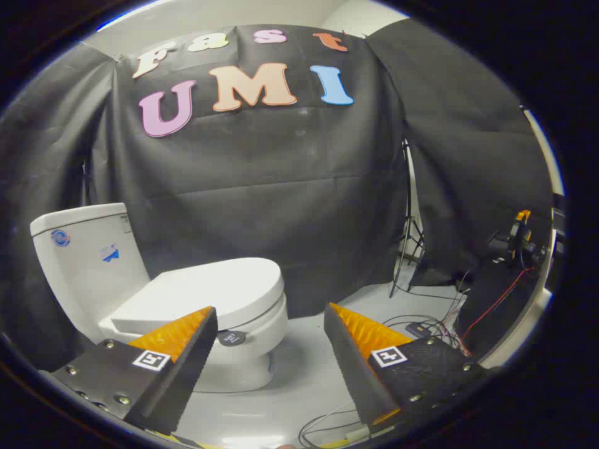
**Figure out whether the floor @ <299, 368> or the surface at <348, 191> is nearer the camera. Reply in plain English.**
That would be the floor @ <299, 368>.

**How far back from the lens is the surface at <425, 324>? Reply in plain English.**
It's about 616 mm away.

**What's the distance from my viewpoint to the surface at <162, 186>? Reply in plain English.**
Roughly 724 mm.

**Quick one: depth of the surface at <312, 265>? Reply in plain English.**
Roughly 889 mm from the viewpoint.

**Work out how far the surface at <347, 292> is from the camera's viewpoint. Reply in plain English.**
The depth is 991 mm.

